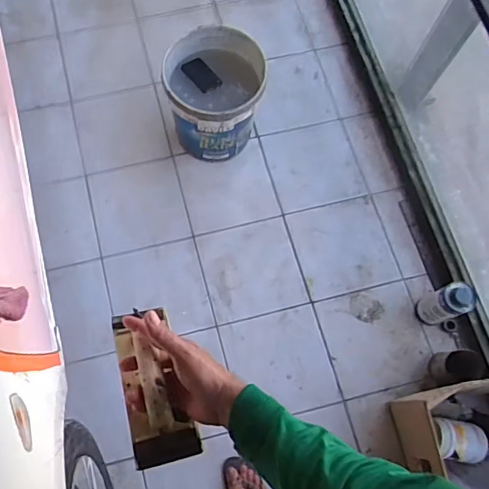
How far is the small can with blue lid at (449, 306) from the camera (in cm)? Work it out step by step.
Edge pixels: (416, 316), (474, 291)
Real size ≈ 17.5 cm
Apparent size = √((474 - 416)² + (316 - 291)²) = 63 px
Focal length ≈ 490 px
Distance = focal length × real size / apparent size = 490 × 17.5 / 63 = 136.1 cm
